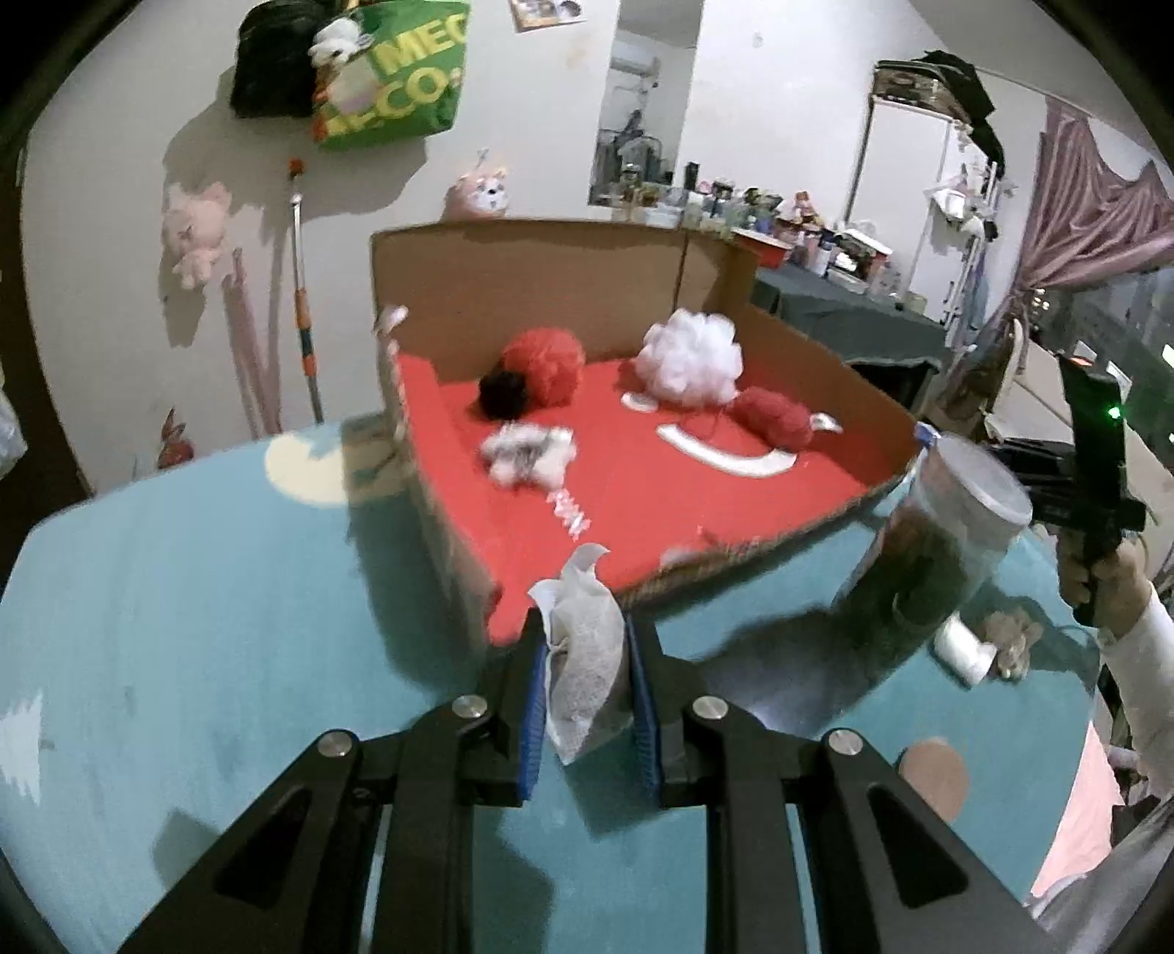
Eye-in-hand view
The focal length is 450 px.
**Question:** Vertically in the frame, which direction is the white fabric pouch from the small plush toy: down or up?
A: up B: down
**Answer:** B

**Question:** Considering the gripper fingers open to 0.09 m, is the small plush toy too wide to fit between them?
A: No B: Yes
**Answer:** A

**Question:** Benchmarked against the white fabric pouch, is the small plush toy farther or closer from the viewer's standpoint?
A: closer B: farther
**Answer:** B

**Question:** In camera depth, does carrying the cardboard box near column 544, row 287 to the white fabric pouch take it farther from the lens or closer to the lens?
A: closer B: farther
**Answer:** A

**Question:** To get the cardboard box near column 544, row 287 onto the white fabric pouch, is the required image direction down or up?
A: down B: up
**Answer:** A

